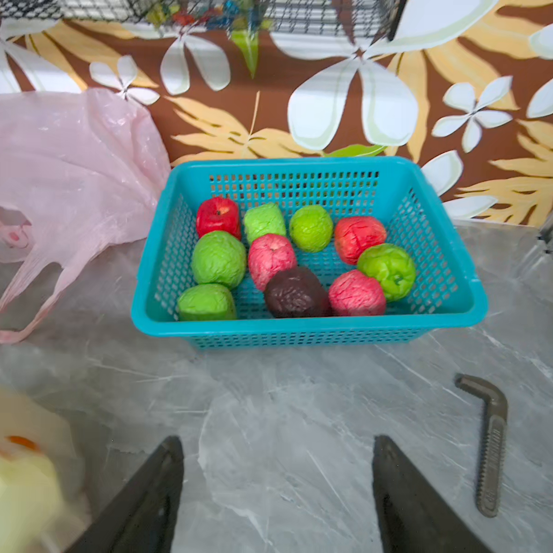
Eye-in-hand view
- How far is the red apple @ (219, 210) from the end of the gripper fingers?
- 38.1 cm
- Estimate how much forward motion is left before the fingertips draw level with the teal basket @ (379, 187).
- 41.3 cm
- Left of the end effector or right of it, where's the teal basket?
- right
